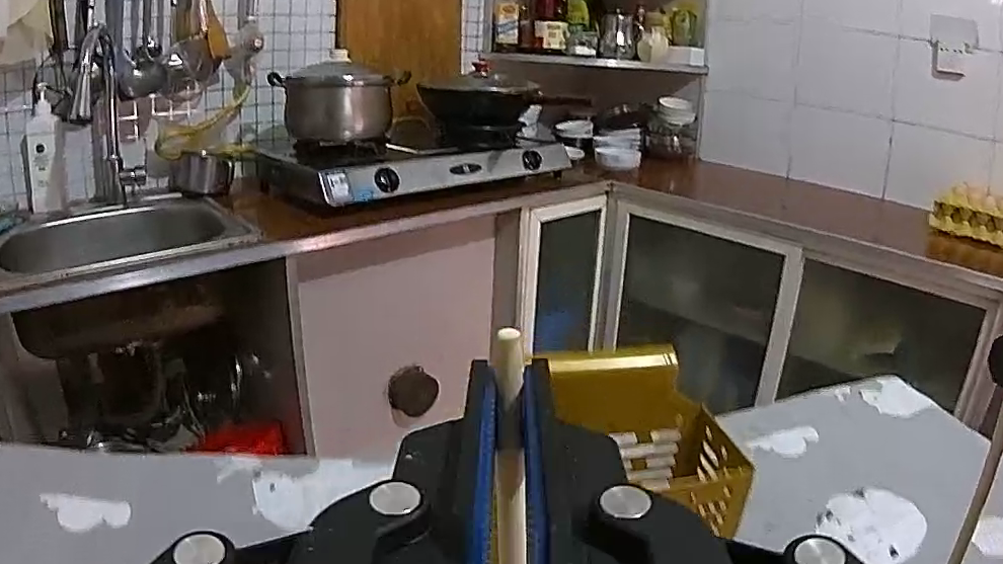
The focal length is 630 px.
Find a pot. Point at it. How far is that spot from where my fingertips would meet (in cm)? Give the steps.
Where the fingertips would meet: pixel (506, 389), depth ~ 13.1 cm
Pot: pixel (335, 99), depth ~ 125.8 cm
Ahead = object depth - fingertip depth = 125.8 - 13.1 = 112.7 cm
Right of the fingertips ~ -35.7 cm
Down from the fingertips ~ -29.8 cm
Straight-line distance = sqrt(ahead**2 + right**2 + down**2) = sqrt(112.7**2 + (-35.7)**2 + (-29.8)**2) = 121.9 cm
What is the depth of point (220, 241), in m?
0.988
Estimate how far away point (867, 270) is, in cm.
118.0
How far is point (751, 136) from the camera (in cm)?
192.4
